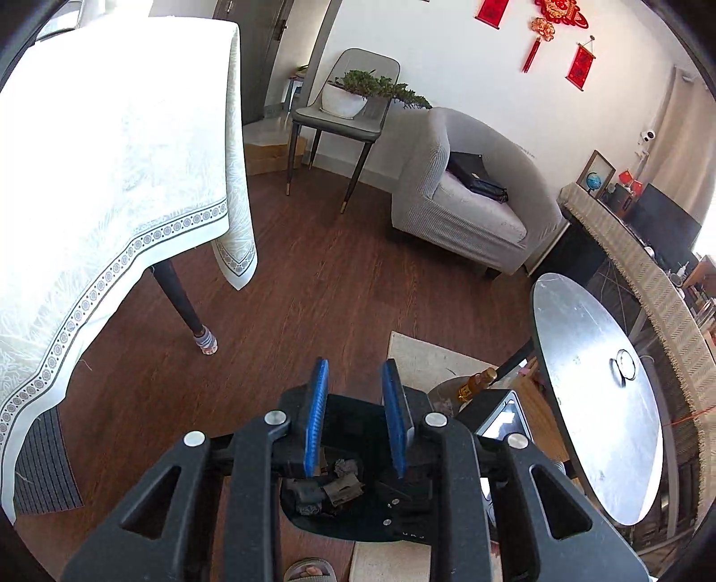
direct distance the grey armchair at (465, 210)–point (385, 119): 784 mm.
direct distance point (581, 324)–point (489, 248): 855 mm.
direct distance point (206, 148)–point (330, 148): 1491 mm.
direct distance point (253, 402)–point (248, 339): 190 mm.
